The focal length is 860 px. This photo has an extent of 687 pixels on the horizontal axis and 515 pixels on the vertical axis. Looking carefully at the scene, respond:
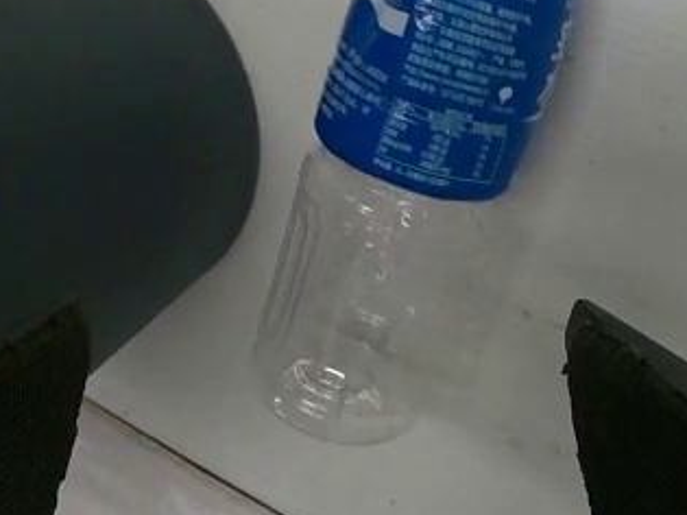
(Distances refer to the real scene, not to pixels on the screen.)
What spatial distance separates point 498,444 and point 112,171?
7.35 inches

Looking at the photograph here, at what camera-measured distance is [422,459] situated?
0.359 m

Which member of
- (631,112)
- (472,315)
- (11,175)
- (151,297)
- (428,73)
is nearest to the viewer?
(11,175)

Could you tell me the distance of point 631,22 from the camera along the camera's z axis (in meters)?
0.257

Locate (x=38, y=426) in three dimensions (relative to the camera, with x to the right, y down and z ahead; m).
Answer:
(-0.045, 0.025, 0.128)

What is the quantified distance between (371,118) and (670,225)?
0.109 meters

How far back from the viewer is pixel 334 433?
35.3 centimetres

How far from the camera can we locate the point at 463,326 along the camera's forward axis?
1.059ft

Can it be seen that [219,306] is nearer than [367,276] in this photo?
No

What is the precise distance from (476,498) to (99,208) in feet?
0.665

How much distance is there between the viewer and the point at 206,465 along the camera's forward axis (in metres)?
0.416

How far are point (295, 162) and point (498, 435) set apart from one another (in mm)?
133

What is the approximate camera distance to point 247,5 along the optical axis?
309 millimetres

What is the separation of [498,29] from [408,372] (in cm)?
16.0

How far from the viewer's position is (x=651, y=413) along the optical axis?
0.103 metres

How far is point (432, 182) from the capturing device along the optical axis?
0.796 ft

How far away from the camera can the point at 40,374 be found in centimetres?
12.8

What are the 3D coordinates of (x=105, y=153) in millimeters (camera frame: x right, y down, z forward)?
(-67, -29, 241)

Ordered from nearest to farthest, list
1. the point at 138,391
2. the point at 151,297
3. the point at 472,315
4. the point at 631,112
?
1. the point at 631,112
2. the point at 151,297
3. the point at 472,315
4. the point at 138,391

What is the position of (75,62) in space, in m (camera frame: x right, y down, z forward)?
(-0.074, -0.054, 0.234)

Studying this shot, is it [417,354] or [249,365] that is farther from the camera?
[249,365]

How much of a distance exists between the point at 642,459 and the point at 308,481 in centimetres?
30.0

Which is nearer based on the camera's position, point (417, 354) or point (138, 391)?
point (417, 354)
